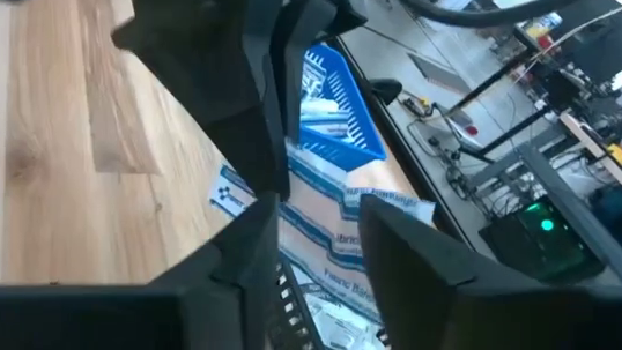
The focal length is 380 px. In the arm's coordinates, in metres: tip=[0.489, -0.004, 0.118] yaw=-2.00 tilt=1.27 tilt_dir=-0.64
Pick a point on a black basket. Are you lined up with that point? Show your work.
Black basket: pixel (291, 328)
Going straight down, the gripper lands at: (155, 347)
Gap right in the image ≈ 0.063 m
Gap up in the image ≈ 0.016 m
Image right, in the arm's axes = (cos(yaw), sin(yaw)) = (cos(-2.00), sin(-2.00)) = (-0.416, -0.909)
Image up, in the arm's axes = (-sin(yaw), cos(yaw)) = (0.909, -0.416)
Move = gap right * image right + gap up * image up = 0.063 * (-0.416, -0.909) + 0.016 * (0.909, -0.416) = (-0.012, -0.064) m
Goal = tip + move = (0.489, -0.004) + (-0.012, -0.064) = (0.477, -0.068) m
Length of the move = sqrt((-0.012)^2 + (-0.064)^2) = 0.065 m
Lined up (within 0.02 m)? 0.065 >= 0.02, so no
